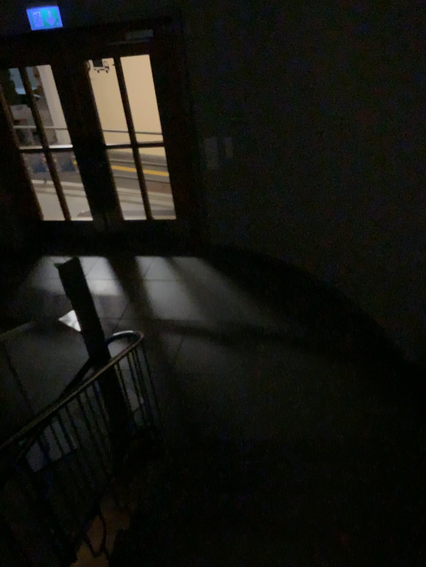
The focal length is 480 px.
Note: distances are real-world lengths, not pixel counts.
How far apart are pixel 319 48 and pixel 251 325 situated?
231cm

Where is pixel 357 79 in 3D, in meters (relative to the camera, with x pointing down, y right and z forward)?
(-1.39, 1.02, 3.35)

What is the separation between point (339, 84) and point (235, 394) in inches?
96.3

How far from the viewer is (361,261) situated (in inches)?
156

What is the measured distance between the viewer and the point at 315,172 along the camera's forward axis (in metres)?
4.14

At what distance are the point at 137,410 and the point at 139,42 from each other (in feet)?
11.2

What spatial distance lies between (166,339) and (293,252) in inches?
63.0

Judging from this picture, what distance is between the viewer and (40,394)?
12.7ft

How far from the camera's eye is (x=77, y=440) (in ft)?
8.07

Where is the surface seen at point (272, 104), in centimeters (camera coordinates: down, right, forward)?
(-152, 53, 418)

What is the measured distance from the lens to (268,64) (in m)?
4.02

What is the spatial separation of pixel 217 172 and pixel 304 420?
9.01 feet

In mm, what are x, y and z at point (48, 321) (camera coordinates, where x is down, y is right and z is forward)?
(432, -1606, 4695)

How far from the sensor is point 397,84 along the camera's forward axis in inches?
119

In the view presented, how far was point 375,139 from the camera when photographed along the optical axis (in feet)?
11.1

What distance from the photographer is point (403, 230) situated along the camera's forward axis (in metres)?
3.38

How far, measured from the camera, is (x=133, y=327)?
4.39 m
